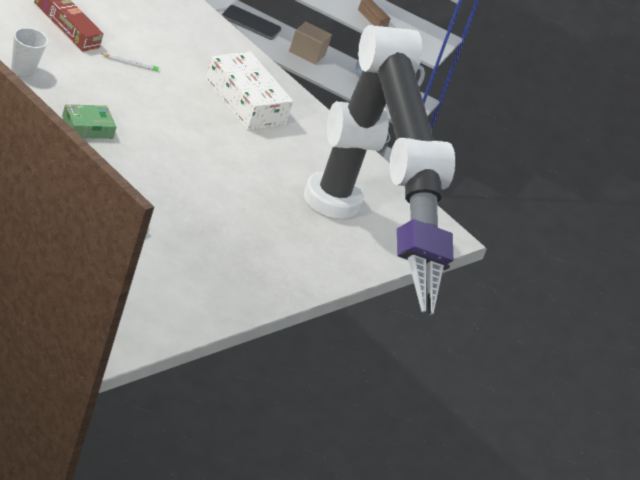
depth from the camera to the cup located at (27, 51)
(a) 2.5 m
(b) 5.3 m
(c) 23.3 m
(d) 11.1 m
b
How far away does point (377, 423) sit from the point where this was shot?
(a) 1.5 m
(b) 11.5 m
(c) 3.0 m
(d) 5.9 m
d
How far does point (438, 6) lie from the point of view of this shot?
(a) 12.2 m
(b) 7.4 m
b
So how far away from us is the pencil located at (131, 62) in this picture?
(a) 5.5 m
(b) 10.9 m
a
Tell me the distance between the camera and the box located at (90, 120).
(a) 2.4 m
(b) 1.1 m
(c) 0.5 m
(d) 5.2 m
d
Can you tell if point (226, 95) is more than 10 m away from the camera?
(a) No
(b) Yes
a
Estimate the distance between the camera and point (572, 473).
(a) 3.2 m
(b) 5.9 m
b
